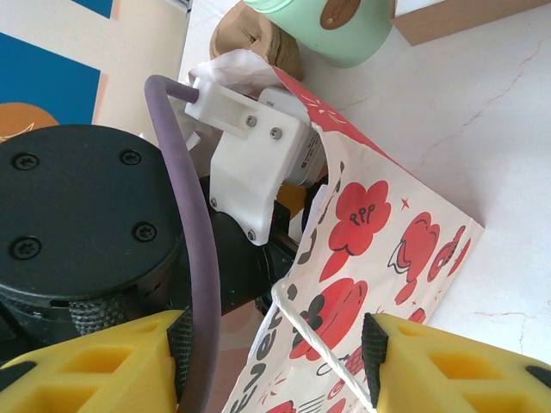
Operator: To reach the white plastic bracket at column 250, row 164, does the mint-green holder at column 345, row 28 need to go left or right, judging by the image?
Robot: left
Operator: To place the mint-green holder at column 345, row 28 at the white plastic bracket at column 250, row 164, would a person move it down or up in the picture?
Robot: down
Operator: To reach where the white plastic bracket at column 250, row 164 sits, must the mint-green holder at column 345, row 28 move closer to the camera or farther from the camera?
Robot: closer
